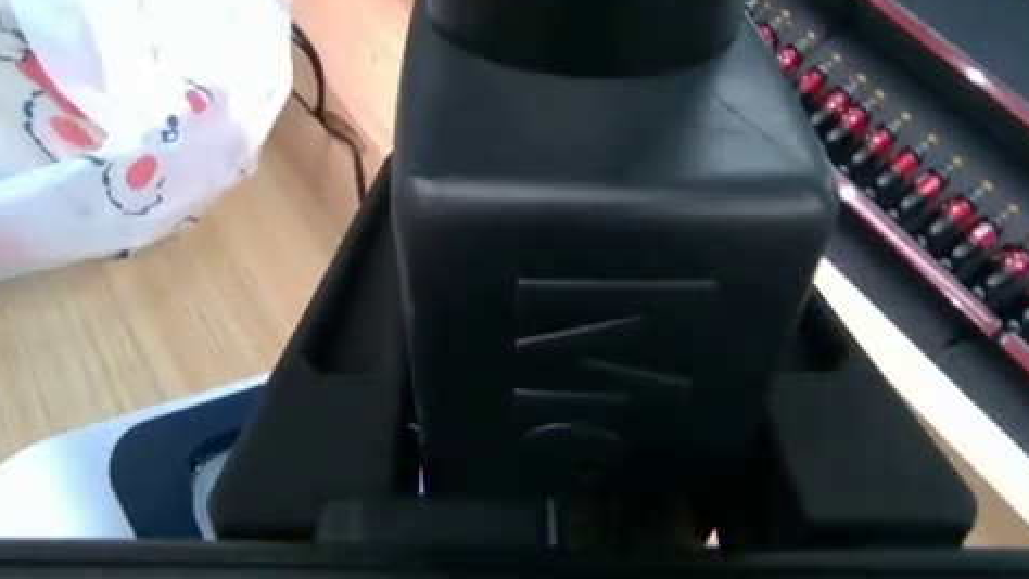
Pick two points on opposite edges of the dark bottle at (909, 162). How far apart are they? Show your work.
Real size ≈ 21.7 cm
Edges: (876, 199), (934, 135)
Size in pixels = sqrt((934 - 876)^2 + (199 - 135)^2) = 86 px
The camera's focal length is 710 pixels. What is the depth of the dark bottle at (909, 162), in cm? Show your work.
Distance = focal length * real size / size in pixels = 710 * 21.7 / 86 = 179.2 cm
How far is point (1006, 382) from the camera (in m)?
1.705
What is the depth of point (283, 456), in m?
0.070
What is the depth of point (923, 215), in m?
1.800
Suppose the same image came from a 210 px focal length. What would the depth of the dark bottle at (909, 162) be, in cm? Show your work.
Distance = focal length * real size / size in pixels = 210 * 21.7 / 86 = 53.0 cm
